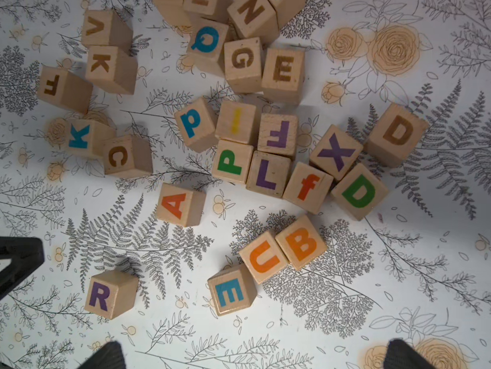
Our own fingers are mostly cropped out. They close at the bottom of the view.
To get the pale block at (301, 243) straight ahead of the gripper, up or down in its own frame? To aim directly at the pale block at (301, 243), the end effector must shift, in its own frame, down.
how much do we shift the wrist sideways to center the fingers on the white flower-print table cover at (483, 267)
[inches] 7 inches to the right to line up with the white flower-print table cover at (483, 267).
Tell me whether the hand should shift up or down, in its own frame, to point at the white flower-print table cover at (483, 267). For pointing at the white flower-print table cover at (483, 267), the required vertical shift in the gripper frame is down.
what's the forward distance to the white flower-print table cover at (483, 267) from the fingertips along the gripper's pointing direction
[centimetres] 10 centimetres more.
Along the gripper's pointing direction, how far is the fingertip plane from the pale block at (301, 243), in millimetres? About 107 millimetres, forward only.
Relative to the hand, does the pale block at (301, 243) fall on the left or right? Should be right.
